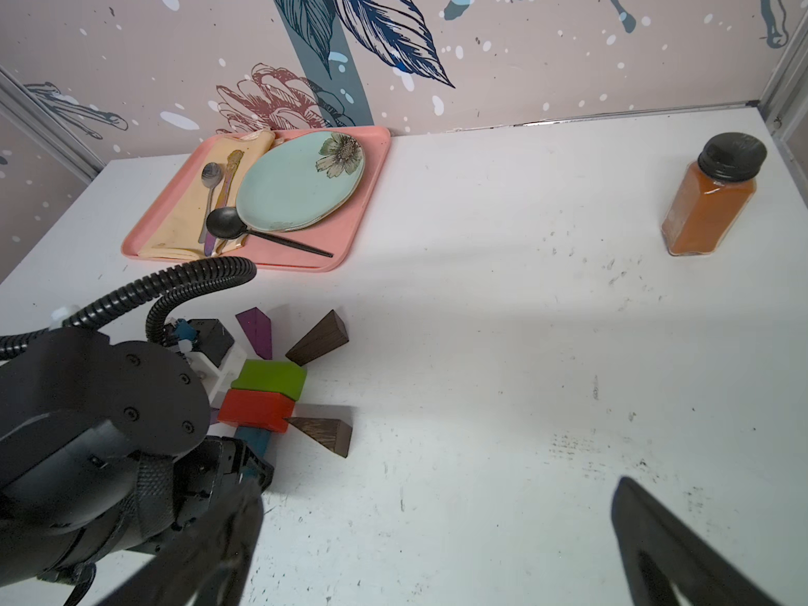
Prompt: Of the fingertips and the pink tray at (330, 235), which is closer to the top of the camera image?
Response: the pink tray at (330, 235)

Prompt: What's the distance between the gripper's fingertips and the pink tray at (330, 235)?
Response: approx. 0.418 m

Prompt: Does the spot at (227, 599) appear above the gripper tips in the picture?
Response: no

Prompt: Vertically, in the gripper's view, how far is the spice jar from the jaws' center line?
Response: 0.030 m up

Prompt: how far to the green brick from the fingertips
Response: approx. 0.304 m

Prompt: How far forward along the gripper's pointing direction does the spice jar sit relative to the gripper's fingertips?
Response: approx. 0.237 m

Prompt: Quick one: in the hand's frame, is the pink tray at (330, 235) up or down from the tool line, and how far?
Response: 0.053 m down

